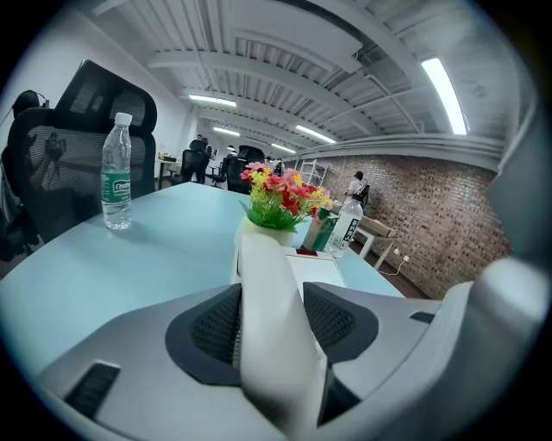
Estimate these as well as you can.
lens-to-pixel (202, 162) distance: 6 ft
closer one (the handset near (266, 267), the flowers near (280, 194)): The handset
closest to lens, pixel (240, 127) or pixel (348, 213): Pixel (348, 213)
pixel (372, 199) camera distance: 9 ft
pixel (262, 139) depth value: 15 ft
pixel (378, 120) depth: 7 ft
